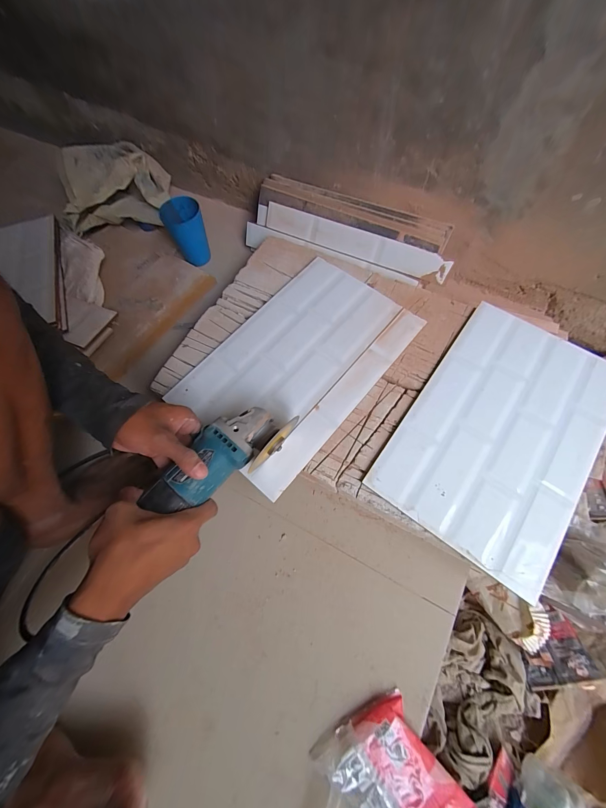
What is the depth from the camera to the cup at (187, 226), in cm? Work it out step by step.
Edges: (176, 196), (197, 267)
Actual size across the view ~ 16.0 cm
Apparent size = sqrt((197 - 176)**2 + (267 - 196)**2) = 74 px
Focal length ~ 300 px
Depth = focal length * actual size / apparent size = 300 * 16.0 / 74 = 64.9 cm
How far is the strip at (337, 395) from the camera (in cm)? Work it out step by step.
Edges: (423, 319), (258, 489)
Actual size across the view ~ 37.8 cm
Apparent size = sqrt((423 - 258)**2 + (489 - 319)**2) = 237 px
Depth = focal length * actual size / apparent size = 300 * 37.8 / 237 = 47.8 cm
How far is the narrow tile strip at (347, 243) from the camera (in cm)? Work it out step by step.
Edges: (266, 217), (448, 274)
Actual size across the view ~ 38.2 cm
Apparent size = sqrt((448 - 266)**2 + (274 - 217)**2) = 191 px
Depth = focal length * actual size / apparent size = 300 * 38.2 / 191 = 60.0 cm
